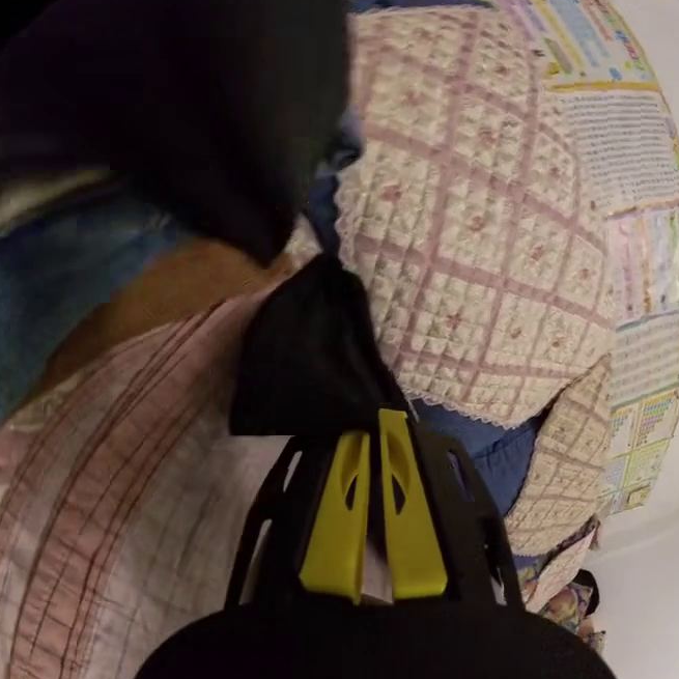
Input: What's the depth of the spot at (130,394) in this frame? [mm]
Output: The spot at (130,394) has a depth from the camera of 201 millimeters.
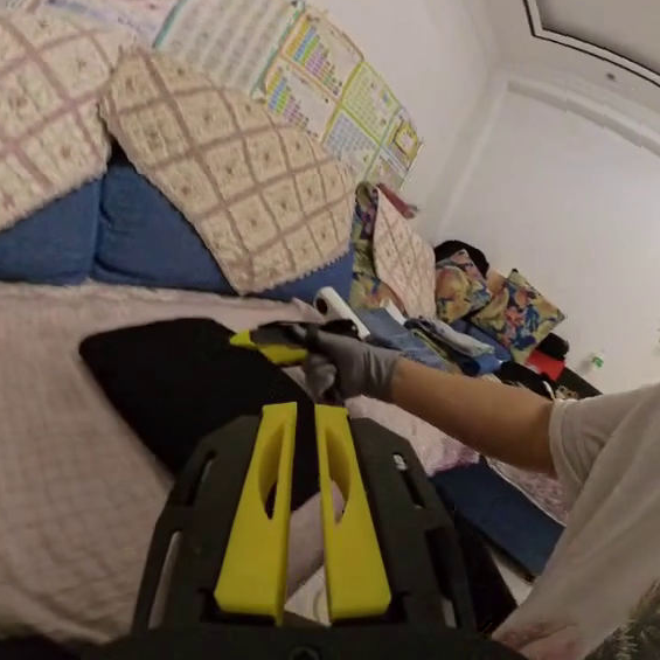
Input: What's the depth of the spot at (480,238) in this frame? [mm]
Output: The spot at (480,238) has a depth from the camera of 3352 millimeters.
